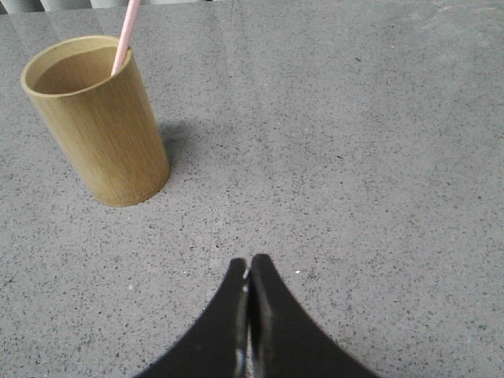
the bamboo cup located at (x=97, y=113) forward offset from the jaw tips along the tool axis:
178 mm.
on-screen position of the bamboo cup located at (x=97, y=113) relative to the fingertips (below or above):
Above.
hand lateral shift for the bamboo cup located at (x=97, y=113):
Left by 113 mm.
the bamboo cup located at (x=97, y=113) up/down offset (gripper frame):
Up by 17 mm.
